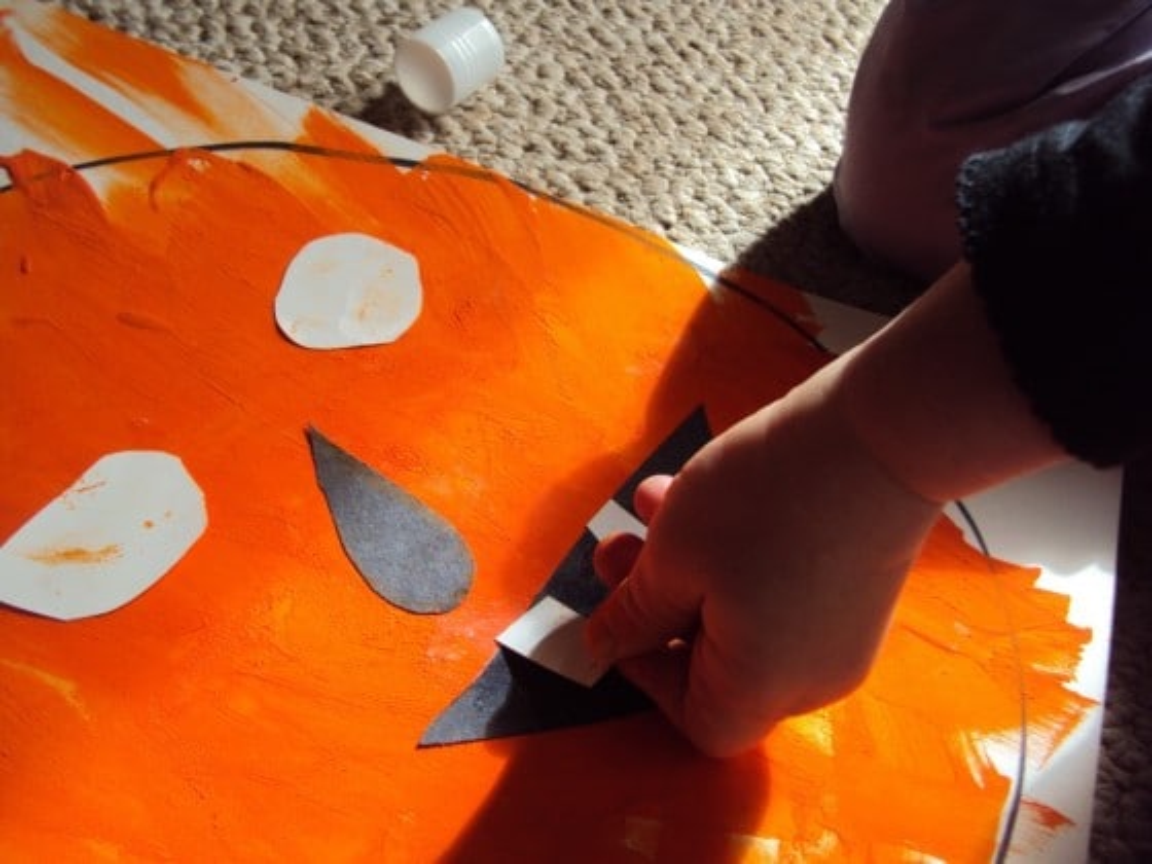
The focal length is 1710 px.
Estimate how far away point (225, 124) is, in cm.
59.3
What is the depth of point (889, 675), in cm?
49.7
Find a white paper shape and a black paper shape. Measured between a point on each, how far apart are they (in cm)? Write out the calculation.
White paper shape: at (348, 293), depth ≈ 55.6 cm
Black paper shape: at (540, 686), depth ≈ 48.8 cm
Offset in the image plane ≈ 13.4 cm
Depth offset = 55.6 − 48.8 = 6.8 cm
Straight-line distance = √(offset in the image plane² + depth offset²) = √(13.4² + 6.8²) = 15.0 cm
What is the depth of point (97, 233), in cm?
55.9
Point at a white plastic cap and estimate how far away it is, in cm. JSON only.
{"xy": [449, 60], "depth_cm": 60.7}
